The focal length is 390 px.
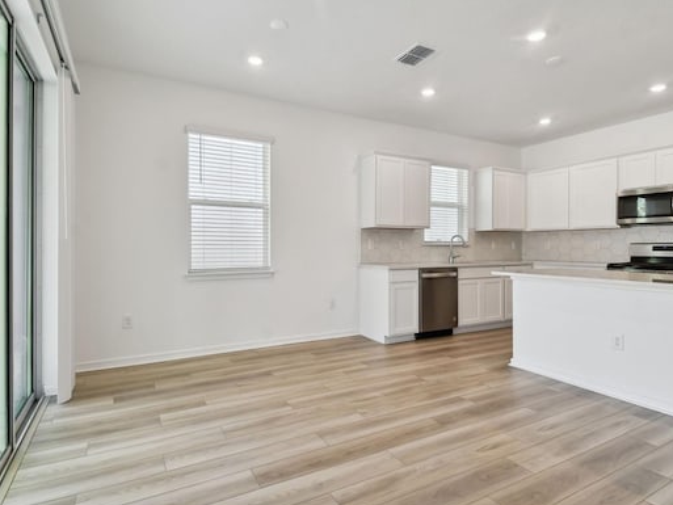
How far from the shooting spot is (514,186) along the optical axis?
605 cm

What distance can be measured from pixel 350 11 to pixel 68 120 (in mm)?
2263

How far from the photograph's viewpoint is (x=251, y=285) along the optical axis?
4345mm

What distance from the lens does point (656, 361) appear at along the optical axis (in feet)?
9.22

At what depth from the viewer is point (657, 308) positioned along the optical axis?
280 cm

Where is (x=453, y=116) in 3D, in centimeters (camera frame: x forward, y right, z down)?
(503, 149, -175)

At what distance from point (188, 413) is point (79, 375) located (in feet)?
4.73

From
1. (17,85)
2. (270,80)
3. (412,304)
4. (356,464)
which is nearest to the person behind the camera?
(356,464)

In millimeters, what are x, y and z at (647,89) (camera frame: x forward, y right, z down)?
(4144, 3252, -1706)

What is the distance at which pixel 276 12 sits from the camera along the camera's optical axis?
2.79 metres

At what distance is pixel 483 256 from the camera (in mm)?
6199

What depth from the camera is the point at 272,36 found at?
10.1 feet

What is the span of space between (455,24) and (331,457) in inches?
120

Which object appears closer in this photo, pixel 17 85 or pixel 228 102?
pixel 17 85

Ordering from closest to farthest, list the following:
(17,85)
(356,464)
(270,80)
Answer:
1. (356,464)
2. (17,85)
3. (270,80)

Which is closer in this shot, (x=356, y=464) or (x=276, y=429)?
(x=356, y=464)

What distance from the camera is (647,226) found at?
5059 mm

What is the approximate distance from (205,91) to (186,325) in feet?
8.02

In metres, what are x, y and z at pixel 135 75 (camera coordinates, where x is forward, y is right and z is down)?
(3.77, -1.95, -1.72)

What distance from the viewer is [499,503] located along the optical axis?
178 cm

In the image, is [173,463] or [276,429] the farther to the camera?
[276,429]

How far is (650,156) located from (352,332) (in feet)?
13.7

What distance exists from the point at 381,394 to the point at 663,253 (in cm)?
427
